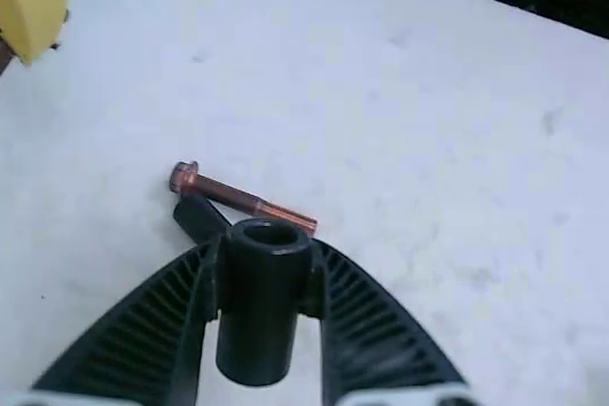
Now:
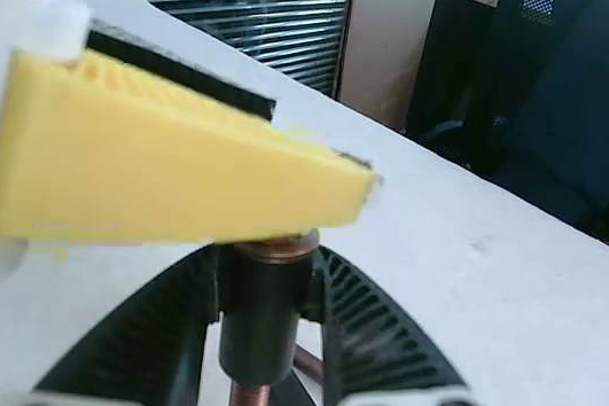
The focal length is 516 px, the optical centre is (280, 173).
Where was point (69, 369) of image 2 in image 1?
on the gripper
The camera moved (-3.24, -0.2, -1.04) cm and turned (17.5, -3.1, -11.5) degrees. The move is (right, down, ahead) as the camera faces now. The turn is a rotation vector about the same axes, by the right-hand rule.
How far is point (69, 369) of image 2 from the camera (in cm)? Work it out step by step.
Match in image 1: it moves with the camera, so can't triangulate
Depth: about 8.5 cm
